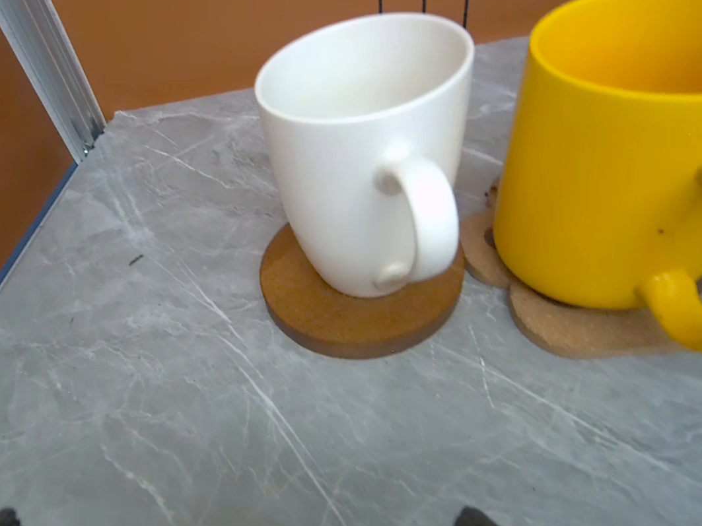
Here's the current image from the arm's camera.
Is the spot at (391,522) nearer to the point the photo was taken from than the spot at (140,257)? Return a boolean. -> true
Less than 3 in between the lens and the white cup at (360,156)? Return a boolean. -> false
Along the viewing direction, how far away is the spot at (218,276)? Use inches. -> 10.7 in
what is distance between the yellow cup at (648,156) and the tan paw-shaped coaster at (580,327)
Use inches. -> 3.2 in
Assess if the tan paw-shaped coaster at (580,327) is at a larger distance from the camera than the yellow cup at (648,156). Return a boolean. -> true
